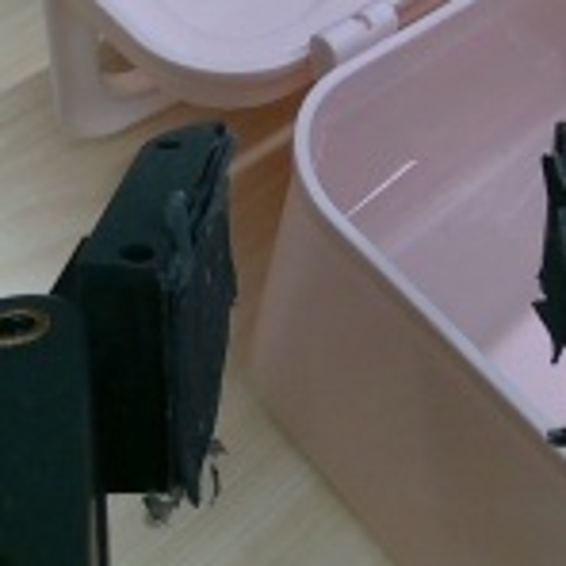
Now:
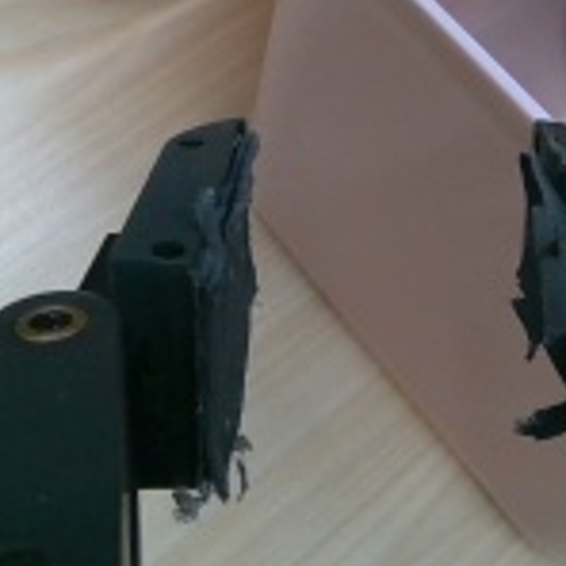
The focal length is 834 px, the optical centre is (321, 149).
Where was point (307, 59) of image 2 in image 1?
[306, 302]
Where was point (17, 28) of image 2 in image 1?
[33, 230]
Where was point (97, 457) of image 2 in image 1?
on the gripper
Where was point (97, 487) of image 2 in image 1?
on the gripper
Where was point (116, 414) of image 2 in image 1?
on the gripper
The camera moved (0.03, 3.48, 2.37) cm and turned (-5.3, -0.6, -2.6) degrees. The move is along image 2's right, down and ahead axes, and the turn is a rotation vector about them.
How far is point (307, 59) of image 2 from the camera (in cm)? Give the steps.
Match in image 1: (306, 302)
Lens distortion: small
Without the rotation = (306, 302) rotated by (5.3, 0.6, 2.6) degrees = (310, 223)
Disparity in y = 223 - 59 = 164 px
Pixels from centre = 223 - 149 = 74 px
Depth = (focal length × move down - pixels from centre × move ahead) / disparity = (834 × 3.48 - 74 × 2.37) / 164 = (2902.32 - 175.38) / 164 = 2726.94 / 164 = 16.6 cm
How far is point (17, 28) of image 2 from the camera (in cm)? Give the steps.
Match in image 1: (33, 230)
Lens distortion: small
Without the rotation = (33, 230) rotated by (5.3, 0.6, 2.6) degrees = (42, 140)
Disparity in y = 140 - 28 = 112 px
Pixels from centre = 140 - 149 = -9 px
Depth = (focal length × move down - pixels from centre × move ahead) / disparity = (834 × 3.48 - (-9) × 2.37) / 112 = (2902.32 - (-21.33)) / 112 = 2923.65 / 112 = 26.1 cm
